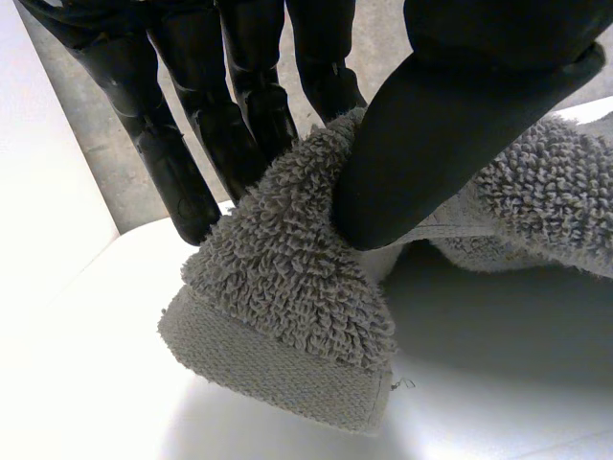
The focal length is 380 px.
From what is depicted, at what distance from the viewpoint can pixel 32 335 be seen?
1.113ft

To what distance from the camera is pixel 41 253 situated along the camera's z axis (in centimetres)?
41.9

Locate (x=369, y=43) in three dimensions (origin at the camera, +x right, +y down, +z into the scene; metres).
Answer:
(0.097, -0.297, 0.585)

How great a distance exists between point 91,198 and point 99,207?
0.02m

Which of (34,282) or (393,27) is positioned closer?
(34,282)

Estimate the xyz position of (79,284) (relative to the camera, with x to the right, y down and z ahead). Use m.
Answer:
(-0.265, 0.059, 0.434)

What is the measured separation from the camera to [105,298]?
0.37m

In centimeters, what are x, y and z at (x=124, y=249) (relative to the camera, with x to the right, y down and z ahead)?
(-25.5, 2.3, 52.0)

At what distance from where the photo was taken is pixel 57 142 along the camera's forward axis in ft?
1.68

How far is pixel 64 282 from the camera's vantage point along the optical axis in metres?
0.44

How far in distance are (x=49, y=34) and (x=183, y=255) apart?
1.307 ft

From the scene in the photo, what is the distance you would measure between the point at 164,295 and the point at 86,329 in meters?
0.07

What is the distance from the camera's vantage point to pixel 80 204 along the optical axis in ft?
1.73

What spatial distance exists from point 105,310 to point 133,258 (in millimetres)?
132

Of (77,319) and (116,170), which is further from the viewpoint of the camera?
(116,170)

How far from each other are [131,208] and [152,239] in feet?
0.45

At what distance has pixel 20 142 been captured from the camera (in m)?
0.43

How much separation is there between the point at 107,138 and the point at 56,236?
0.20 metres

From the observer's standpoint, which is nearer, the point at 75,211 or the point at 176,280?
the point at 176,280

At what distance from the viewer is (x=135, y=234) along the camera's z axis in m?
0.58

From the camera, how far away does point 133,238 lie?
56.4 cm
